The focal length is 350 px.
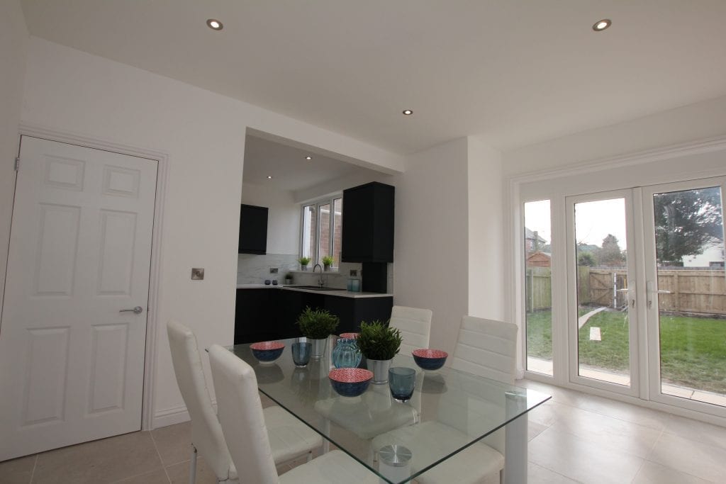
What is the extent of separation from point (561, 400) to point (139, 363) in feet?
12.6

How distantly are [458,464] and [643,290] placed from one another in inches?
123

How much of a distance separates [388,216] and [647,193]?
8.92ft

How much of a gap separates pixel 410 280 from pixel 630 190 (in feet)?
8.21

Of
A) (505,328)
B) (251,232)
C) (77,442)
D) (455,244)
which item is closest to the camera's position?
(505,328)

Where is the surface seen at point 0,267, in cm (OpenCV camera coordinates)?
(-221, 16, 213)

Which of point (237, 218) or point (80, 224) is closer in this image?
point (80, 224)

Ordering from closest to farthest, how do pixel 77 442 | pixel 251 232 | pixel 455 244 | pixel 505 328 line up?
pixel 505 328 → pixel 77 442 → pixel 455 244 → pixel 251 232

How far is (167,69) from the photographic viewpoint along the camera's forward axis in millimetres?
2736

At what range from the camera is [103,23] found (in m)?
2.22

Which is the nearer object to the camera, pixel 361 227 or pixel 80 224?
pixel 80 224

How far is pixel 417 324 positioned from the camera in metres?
2.58

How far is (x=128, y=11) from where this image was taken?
6.95 ft

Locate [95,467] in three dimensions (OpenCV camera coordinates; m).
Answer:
(-1.64, 1.38, 2.14)

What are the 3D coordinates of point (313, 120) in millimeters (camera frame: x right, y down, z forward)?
(-508, -1250, 3600)

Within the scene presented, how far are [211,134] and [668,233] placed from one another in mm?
4339

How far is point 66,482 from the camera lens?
1981 millimetres

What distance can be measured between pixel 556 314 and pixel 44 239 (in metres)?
4.72

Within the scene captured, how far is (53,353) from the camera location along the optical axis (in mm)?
2354

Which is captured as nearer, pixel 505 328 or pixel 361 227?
pixel 505 328

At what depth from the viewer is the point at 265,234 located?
6391 millimetres

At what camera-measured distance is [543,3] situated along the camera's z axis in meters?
1.99

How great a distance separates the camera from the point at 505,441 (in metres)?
1.58
